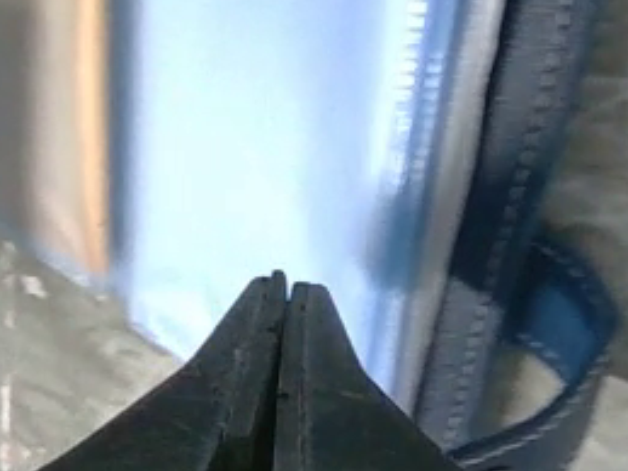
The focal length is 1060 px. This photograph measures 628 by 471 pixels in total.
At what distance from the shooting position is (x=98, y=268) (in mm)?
212

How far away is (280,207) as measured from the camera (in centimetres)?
16.9

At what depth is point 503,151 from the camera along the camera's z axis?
0.144m

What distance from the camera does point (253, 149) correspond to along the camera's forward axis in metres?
0.168

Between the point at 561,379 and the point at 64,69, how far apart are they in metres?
0.103

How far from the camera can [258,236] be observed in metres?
0.176

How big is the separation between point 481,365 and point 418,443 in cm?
7.4

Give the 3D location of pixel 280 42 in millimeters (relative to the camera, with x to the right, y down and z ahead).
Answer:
(-5, -29, 155)

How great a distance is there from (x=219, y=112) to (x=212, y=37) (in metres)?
0.013

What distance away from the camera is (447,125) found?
142mm

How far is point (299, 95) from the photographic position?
0.513 feet

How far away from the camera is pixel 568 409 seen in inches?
6.13

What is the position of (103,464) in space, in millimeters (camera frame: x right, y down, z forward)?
(-16, 18, 83)

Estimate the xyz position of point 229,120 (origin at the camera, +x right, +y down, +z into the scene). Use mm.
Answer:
(-14, -19, 169)

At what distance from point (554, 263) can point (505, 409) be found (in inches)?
1.27

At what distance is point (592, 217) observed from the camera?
0.487ft
